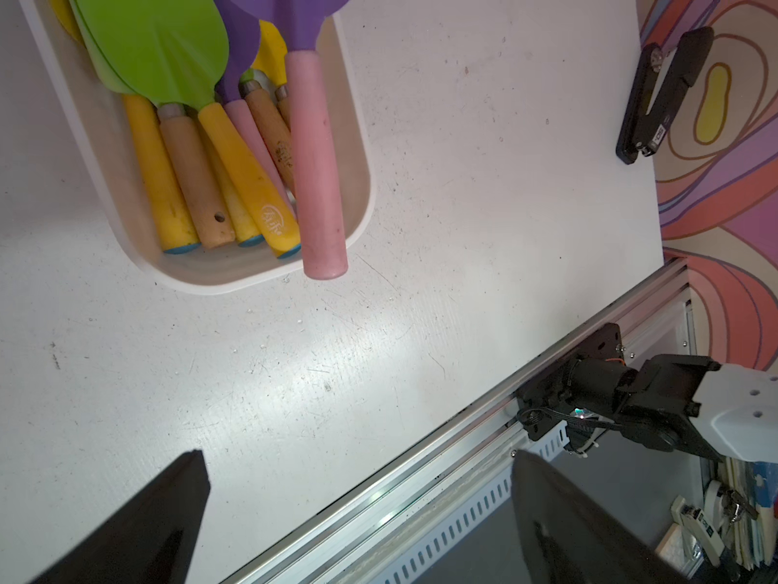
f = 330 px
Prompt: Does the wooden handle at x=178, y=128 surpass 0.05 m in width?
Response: no

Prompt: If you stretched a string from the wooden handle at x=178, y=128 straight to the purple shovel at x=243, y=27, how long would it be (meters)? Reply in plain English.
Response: The real-world distance between the wooden handle at x=178, y=128 and the purple shovel at x=243, y=27 is approximately 0.075 m.

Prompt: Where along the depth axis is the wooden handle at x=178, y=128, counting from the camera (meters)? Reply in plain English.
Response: The wooden handle at x=178, y=128 is at a depth of 0.211 m.

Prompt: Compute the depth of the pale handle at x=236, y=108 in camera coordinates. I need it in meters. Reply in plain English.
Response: As far as I can tell, the pale handle at x=236, y=108 is 0.223 m from the camera.

